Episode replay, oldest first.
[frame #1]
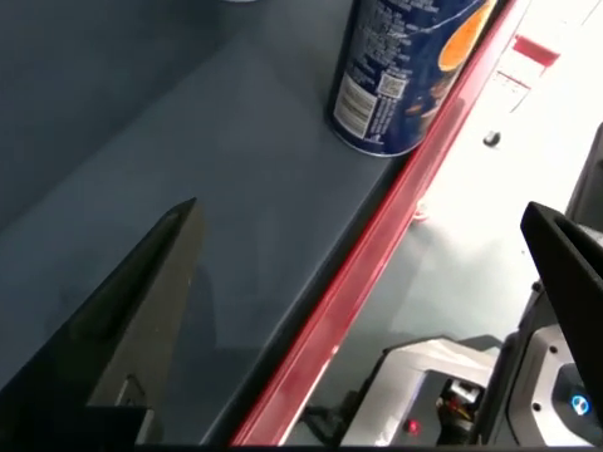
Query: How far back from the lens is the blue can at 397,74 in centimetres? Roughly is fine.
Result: Roughly 21 cm.
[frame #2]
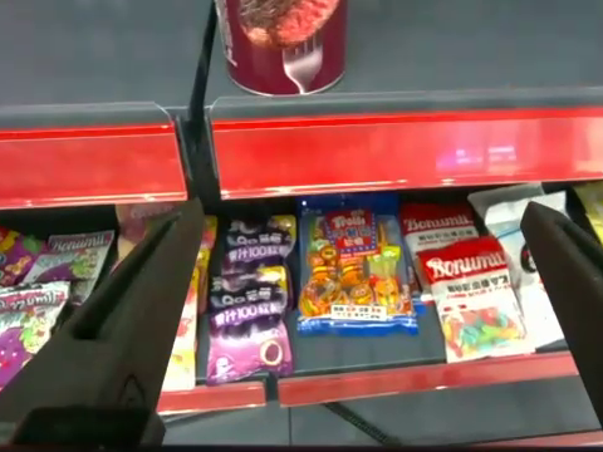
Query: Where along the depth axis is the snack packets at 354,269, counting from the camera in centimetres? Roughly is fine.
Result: Roughly 59 cm.
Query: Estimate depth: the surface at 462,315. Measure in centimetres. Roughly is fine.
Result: Roughly 55 cm.
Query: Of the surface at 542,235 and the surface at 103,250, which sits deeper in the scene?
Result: The surface at 103,250.
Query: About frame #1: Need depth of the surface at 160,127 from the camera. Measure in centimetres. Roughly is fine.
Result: Roughly 25 cm.
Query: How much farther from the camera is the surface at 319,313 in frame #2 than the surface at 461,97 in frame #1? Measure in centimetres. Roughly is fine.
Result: 26 cm.
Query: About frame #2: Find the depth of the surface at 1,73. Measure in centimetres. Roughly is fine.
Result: Roughly 24 cm.
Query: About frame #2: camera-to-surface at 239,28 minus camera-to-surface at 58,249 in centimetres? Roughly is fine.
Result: Roughly -47 cm.
